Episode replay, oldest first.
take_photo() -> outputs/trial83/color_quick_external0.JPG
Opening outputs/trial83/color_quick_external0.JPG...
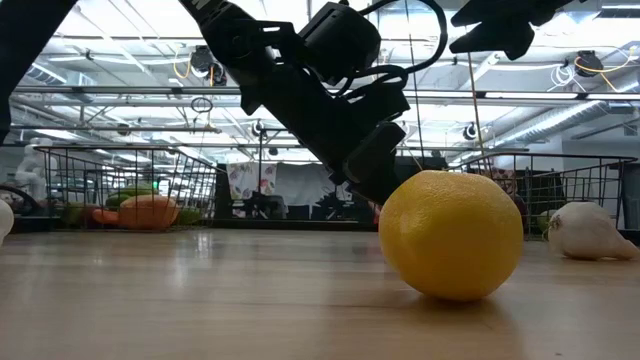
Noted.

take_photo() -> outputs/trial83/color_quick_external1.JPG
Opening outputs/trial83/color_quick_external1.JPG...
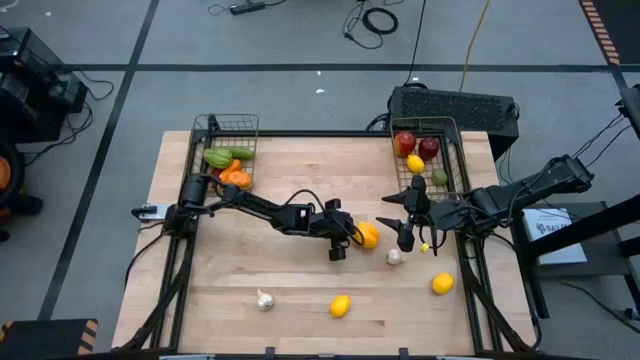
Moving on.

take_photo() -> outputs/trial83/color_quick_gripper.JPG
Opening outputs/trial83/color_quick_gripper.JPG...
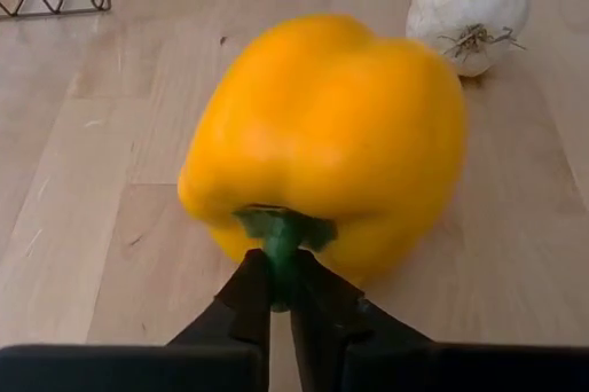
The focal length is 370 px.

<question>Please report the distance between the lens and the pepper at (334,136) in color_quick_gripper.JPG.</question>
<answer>about 8.1 cm</answer>
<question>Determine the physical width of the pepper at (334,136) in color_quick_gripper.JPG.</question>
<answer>about 8.1 cm</answer>
